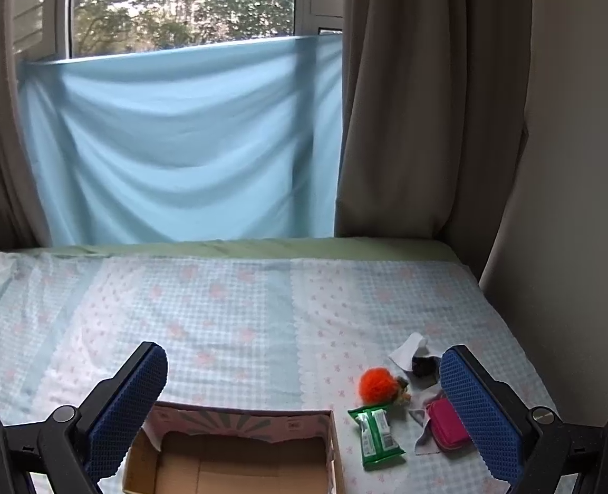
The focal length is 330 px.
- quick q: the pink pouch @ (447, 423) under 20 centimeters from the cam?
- no
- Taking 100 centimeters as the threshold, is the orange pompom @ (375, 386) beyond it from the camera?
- no
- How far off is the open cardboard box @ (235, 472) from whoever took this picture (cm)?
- 44.2 centimeters
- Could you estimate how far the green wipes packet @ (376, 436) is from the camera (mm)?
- 475 millimeters
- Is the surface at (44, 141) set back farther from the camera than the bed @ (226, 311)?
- yes
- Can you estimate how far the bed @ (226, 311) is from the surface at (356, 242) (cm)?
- 47.0 centimeters
